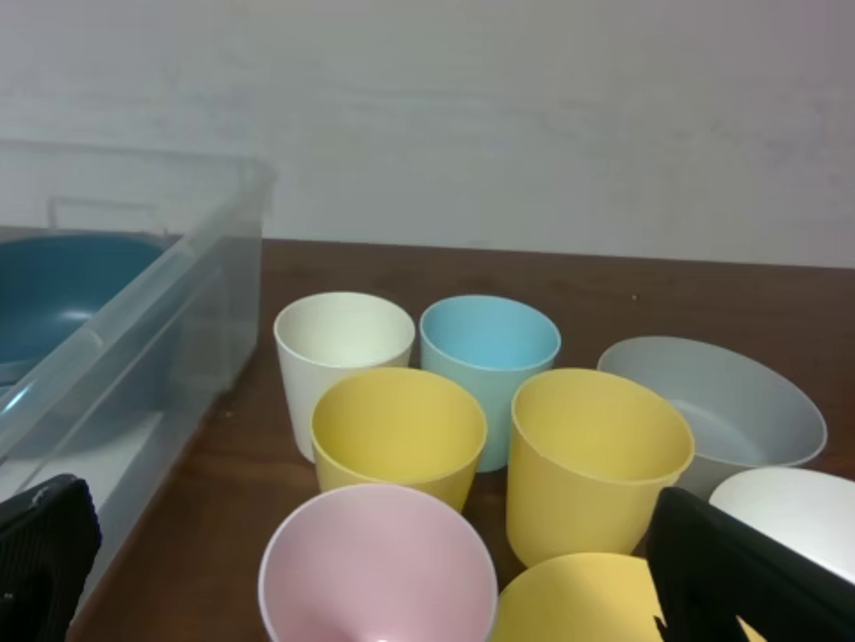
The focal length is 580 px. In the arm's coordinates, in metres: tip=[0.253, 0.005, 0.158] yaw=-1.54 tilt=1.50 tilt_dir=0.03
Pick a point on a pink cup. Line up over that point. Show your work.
Pink cup: at (378, 571)
Where the gripper would land: below the picture
Error right in the picture ≈ 0.003 m
Error up in the picture ≈ 0.087 m
Picture right, in the arm's axes = (cos(yaw), sin(yaw)) = (cos(-1.54), sin(-1.54)) = (0.031, -1.000)
Picture up, in the arm's axes = (-sin(yaw), cos(yaw)) = (1.000, 0.031)
Move = error right * picture right + error up * picture up = 0.003 * (0.031, -1.000) + 0.087 * (1.000, 0.031) = (0.087, 0.000) m
Target = tip + move = (0.253, 0.005) + (0.087, 0.000) = (0.340, 0.005) m
Distance to move = sqrt(0.087^2 + 0.000^2) = 0.087 m
Lined up already (within 0.02 m)? 0.087 >= 0.02, so no
